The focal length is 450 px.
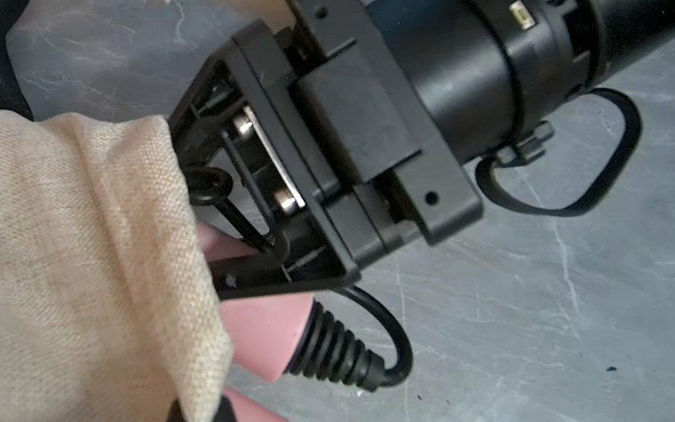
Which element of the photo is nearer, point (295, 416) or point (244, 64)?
point (244, 64)

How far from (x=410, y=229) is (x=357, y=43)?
44mm

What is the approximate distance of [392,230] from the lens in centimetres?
12.0

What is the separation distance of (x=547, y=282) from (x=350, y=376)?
184 millimetres

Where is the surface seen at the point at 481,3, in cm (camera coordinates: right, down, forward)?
(3.6, -5.2, 13.1)

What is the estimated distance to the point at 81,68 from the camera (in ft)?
0.882

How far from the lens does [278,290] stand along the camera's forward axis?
0.120 meters

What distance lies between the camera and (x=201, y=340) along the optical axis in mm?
90

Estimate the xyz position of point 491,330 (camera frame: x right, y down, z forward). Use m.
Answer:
(0.076, 0.058, 0.283)

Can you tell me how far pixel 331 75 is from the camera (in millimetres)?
104

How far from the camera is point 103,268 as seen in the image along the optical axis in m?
0.112

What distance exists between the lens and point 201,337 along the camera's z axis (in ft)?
0.298

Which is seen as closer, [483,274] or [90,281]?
[90,281]

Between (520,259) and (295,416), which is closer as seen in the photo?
(295,416)

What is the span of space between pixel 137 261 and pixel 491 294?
22.5cm

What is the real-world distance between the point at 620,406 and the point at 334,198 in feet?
0.772

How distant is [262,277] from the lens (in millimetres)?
122

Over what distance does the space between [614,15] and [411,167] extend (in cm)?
7.0

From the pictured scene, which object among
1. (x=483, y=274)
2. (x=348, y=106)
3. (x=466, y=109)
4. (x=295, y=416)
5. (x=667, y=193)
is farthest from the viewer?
(x=667, y=193)

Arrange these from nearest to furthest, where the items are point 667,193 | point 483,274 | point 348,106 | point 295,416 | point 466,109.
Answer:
point 348,106 → point 466,109 → point 295,416 → point 483,274 → point 667,193

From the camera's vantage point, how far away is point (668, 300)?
31.3cm

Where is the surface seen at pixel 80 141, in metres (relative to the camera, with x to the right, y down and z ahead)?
(-0.074, -0.018, 0.116)

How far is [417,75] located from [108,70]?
0.760 feet
